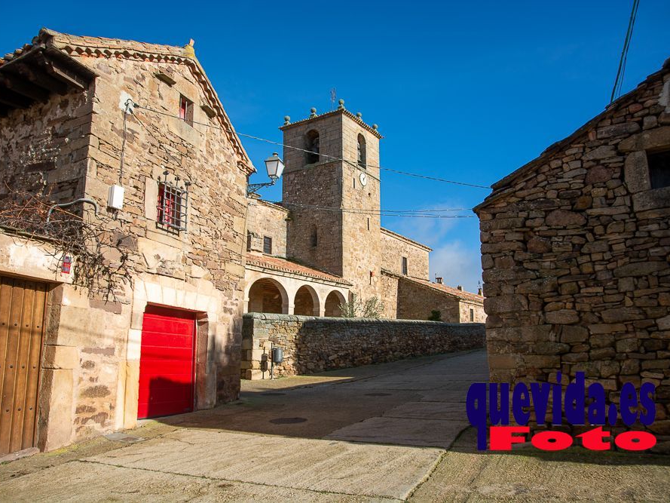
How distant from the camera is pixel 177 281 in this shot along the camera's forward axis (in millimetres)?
8452

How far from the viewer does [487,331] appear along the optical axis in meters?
6.34

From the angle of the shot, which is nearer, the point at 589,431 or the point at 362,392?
the point at 589,431

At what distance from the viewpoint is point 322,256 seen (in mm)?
27962

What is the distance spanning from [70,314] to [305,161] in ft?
80.1

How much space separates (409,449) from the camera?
18.8ft

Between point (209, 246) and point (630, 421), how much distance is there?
7.25m

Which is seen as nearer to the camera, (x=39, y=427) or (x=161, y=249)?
(x=39, y=427)

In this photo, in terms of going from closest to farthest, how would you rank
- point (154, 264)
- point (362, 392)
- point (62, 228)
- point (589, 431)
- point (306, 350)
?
1. point (589, 431)
2. point (62, 228)
3. point (154, 264)
4. point (362, 392)
5. point (306, 350)

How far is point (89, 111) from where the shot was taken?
7.11 metres

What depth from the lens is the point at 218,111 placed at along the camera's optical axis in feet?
33.4

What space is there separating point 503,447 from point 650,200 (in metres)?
3.37

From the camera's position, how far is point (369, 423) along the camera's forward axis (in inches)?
291

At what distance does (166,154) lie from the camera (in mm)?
8520

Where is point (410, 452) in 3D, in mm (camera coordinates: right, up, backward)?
(863, -2301, -5597)

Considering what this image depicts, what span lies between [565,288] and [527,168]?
64.4 inches

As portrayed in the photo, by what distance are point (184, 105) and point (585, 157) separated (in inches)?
277

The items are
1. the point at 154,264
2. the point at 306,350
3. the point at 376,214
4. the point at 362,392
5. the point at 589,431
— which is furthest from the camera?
the point at 376,214

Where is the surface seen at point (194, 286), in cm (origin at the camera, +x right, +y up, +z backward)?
(-258, -65, -888)

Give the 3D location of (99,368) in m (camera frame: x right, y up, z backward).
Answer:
(-3.30, -1.63, -6.77)

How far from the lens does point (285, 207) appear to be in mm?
29403

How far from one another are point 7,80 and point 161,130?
2.30 meters

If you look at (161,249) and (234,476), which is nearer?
(234,476)
